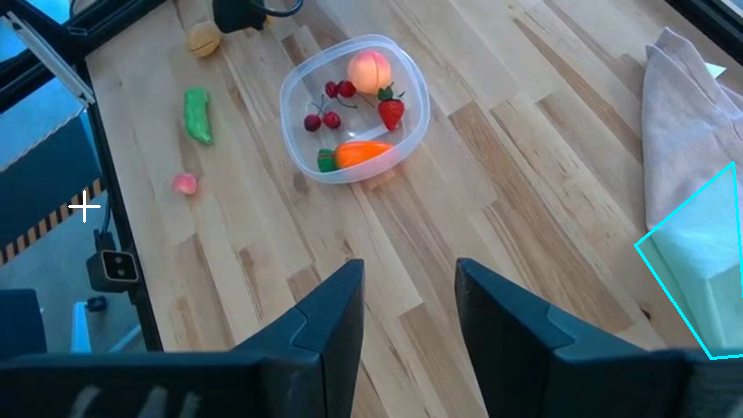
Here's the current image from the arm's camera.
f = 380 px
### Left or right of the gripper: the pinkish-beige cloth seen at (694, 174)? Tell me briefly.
Right!

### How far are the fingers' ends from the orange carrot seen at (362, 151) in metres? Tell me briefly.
Around 0.345 metres, I'd say.

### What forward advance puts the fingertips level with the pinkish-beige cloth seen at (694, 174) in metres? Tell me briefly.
0.260 metres along the approach axis.

